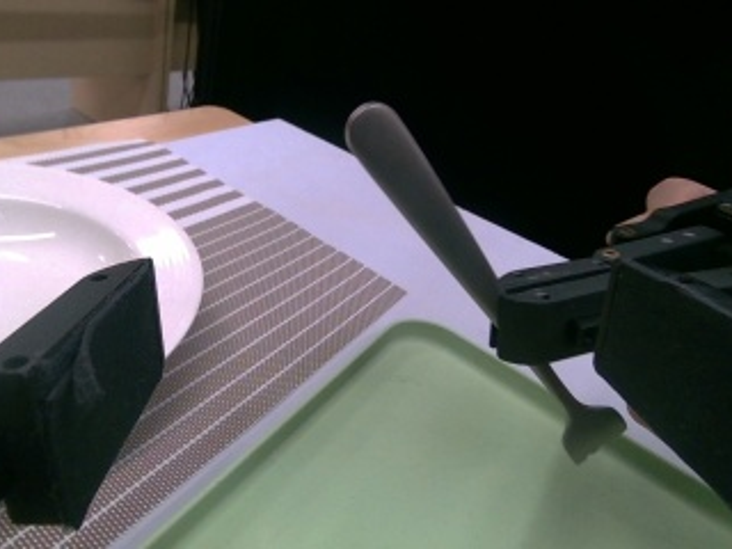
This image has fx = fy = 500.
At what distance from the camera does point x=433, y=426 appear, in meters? About 0.267 meters.
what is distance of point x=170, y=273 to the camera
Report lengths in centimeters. About 26.0 centimeters.
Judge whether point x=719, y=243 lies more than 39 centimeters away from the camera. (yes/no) No.
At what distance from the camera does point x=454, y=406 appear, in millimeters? About 284 millimeters.
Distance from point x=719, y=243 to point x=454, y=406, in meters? About 0.152 meters.
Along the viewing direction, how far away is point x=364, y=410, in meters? About 0.261 meters.
